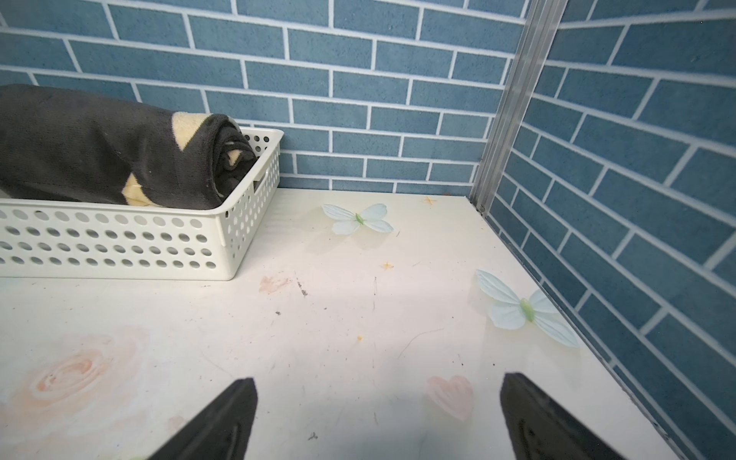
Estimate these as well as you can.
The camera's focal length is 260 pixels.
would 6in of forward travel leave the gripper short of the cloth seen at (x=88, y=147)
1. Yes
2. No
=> 1.
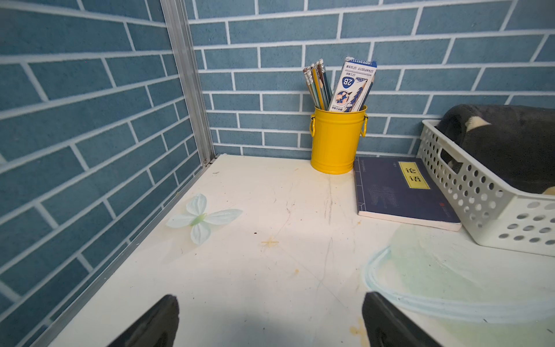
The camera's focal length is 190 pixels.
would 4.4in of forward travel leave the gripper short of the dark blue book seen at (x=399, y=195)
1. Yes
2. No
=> 1.
